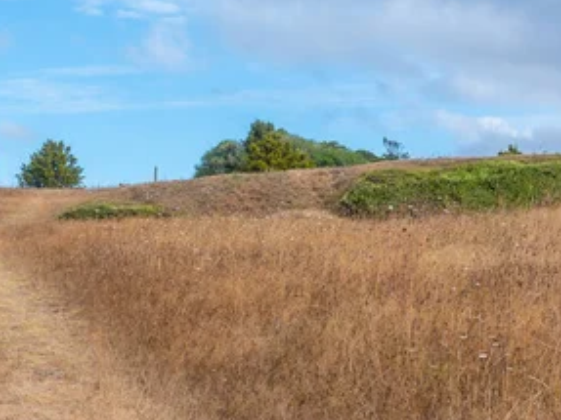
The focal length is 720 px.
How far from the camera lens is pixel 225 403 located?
7.07 metres

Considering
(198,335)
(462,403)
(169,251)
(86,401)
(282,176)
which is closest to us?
(462,403)

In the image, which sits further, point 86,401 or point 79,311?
point 79,311

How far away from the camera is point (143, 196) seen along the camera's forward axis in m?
30.8

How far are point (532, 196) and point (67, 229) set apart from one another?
15029mm

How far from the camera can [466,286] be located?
933 centimetres

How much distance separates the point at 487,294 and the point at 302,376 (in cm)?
288

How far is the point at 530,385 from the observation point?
634cm

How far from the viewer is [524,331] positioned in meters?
7.42

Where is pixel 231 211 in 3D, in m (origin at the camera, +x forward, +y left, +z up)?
(28.01, 1.95, -0.09)

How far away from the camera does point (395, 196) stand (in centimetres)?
2569

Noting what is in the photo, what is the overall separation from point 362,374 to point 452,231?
7439mm

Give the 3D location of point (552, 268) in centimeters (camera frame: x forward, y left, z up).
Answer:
(1014, -355, -80)

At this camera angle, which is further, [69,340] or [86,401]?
[69,340]

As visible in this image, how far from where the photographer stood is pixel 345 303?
345 inches

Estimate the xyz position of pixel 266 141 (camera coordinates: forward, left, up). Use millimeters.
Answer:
(52484, 1111, 4899)

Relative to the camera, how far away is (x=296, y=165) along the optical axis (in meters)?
54.2

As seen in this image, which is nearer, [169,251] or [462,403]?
[462,403]

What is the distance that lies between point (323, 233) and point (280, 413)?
8.29 m

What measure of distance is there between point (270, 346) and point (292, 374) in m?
0.79

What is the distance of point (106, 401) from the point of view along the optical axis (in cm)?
736

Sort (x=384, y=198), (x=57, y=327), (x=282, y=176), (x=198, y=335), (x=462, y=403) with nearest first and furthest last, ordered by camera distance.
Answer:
(x=462, y=403) → (x=198, y=335) → (x=57, y=327) → (x=384, y=198) → (x=282, y=176)

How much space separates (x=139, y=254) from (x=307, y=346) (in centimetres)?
613
